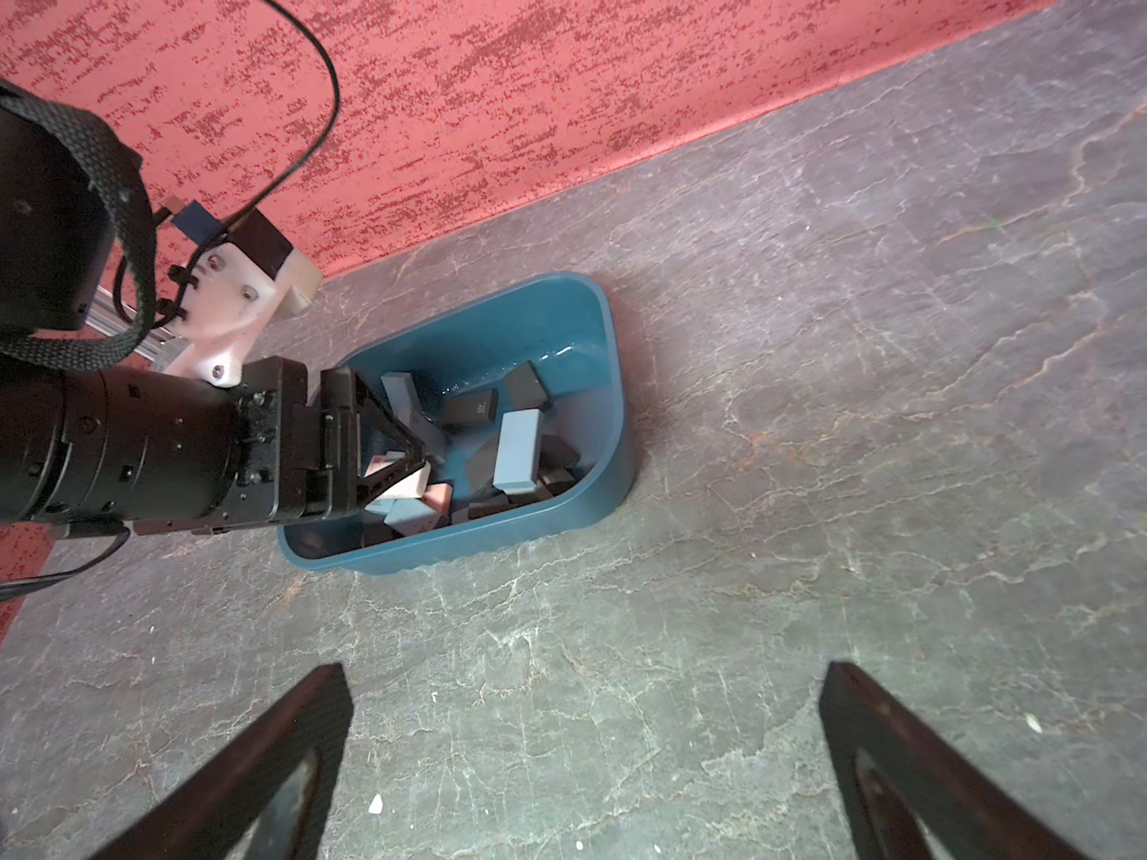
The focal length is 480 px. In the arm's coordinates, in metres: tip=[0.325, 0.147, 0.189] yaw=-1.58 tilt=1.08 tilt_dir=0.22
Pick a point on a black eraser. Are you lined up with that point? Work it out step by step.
Black eraser: pixel (469, 410)
Going straight down, the gripper lands at: (728, 732)
Gap right in the image ~ -0.166 m
Gap up in the image ~ 0.203 m
Image right, in the arm's axes = (cos(yaw), sin(yaw)) = (cos(-1.58), sin(-1.58)) = (-0.009, -1.000)
Image up, in the arm's axes = (-sin(yaw), cos(yaw)) = (1.000, -0.009)
Move = gap right * image right + gap up * image up = -0.166 * (-0.009, -1.000) + 0.203 * (1.000, -0.009) = (0.204, 0.164) m
Goal = tip + move = (0.325, 0.147) + (0.204, 0.164) = (0.529, 0.311) m
Distance to move = sqrt(0.204**2 + 0.164**2) = 0.262 m
Lined up (within 0.02 m)? 0.262 >= 0.02, so no
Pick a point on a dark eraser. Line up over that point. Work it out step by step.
Dark eraser: pixel (527, 392)
Going straight down, the gripper lands at: (728, 732)
Gap right in the image ~ -0.115 m
Gap up in the image ~ 0.206 m
Image right, in the arm's axes = (cos(yaw), sin(yaw)) = (cos(-1.58), sin(-1.58)) = (-0.009, -1.000)
Image up, in the arm's axes = (-sin(yaw), cos(yaw)) = (1.000, -0.009)
Move = gap right * image right + gap up * image up = -0.115 * (-0.009, -1.000) + 0.206 * (1.000, -0.009) = (0.207, 0.113) m
Goal = tip + move = (0.325, 0.147) + (0.207, 0.113) = (0.532, 0.260) m
Distance to move = sqrt(0.207**2 + 0.113**2) = 0.236 m
Lined up to begin with (within 0.02 m)? 0.236 >= 0.02, so no
